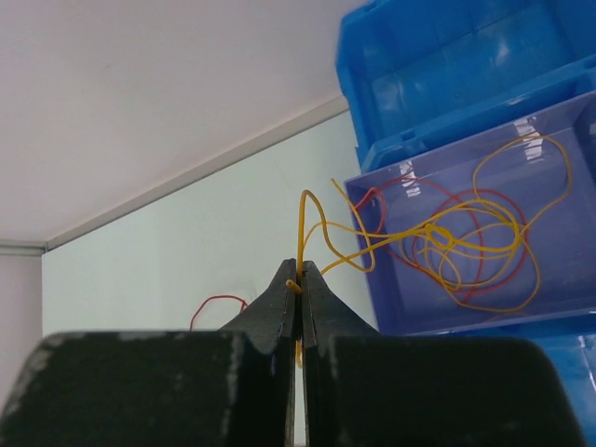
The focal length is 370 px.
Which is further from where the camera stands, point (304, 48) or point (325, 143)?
point (325, 143)

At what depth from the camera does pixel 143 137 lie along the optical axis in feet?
1.665

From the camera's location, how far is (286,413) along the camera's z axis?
66 mm

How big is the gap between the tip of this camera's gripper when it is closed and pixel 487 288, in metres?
0.291

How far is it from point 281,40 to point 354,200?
0.185 m

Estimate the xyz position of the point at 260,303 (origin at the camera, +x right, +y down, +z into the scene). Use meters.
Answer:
(-0.011, 0.020, 0.097)

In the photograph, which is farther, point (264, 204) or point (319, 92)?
point (264, 204)

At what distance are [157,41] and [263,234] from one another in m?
0.271

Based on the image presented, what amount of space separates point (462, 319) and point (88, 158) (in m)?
0.542

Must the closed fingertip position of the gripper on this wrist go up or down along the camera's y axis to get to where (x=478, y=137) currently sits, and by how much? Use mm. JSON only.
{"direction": "up", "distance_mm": 98}

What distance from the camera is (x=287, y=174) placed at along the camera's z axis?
516 mm

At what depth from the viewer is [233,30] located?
0.358 meters

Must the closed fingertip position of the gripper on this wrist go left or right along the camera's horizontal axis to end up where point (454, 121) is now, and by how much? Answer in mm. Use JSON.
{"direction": "right", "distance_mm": 128}

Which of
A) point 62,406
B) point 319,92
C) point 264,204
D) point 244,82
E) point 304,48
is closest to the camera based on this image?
point 62,406

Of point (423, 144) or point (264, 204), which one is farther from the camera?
point (264, 204)

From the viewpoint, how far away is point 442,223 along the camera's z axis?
0.393 m

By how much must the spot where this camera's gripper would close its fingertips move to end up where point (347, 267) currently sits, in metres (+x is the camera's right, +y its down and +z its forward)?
(0.057, 0.035, 0.301)

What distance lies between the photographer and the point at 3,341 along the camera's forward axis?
2.531ft

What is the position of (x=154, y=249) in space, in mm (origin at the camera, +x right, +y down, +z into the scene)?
(-262, 41, 643)

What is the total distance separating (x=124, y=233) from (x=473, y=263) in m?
0.607

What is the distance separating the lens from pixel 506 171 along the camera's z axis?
36.8cm

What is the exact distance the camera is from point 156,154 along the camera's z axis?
555 mm

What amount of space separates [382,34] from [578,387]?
0.387 m

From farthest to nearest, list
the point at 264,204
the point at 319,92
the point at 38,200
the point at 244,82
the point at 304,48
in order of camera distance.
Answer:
1. the point at 38,200
2. the point at 264,204
3. the point at 319,92
4. the point at 244,82
5. the point at 304,48

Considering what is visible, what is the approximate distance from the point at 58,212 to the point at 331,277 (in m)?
0.570

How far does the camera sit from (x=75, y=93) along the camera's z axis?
40.2 cm

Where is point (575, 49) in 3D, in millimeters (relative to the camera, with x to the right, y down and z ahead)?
(265, -171, 349)
